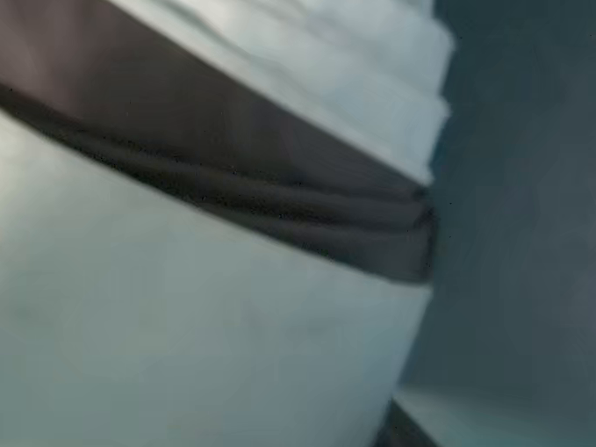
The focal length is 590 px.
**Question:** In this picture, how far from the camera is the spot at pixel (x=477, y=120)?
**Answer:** The spot at pixel (x=477, y=120) sits about 3.9 inches away.

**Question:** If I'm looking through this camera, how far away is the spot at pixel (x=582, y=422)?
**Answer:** 4.9 inches from the camera.

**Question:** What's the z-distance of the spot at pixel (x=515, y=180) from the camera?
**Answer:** 4.1 inches or so.

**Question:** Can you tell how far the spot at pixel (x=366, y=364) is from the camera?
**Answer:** Around 3.0 inches.

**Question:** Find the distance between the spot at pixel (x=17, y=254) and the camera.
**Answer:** Approximately 2.2 inches.

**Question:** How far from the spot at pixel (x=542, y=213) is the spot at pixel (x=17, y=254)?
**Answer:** Best guess: 3.2 inches.

